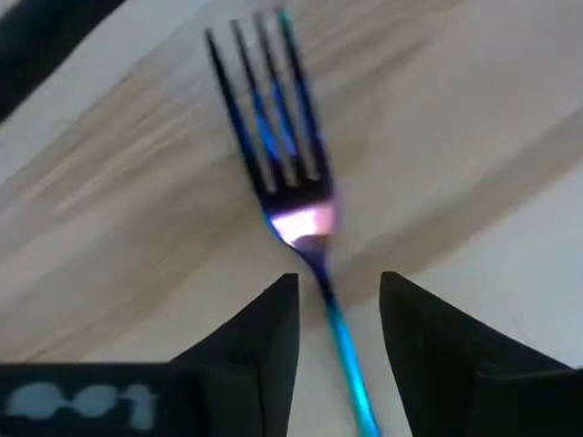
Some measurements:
Along the direction of approach, how far does the fork lie ahead of the tips, in m?
Answer: 0.022 m.
Compared with the jaws, is the fork on the left or the right?
[1] left
[2] right
Answer: 1
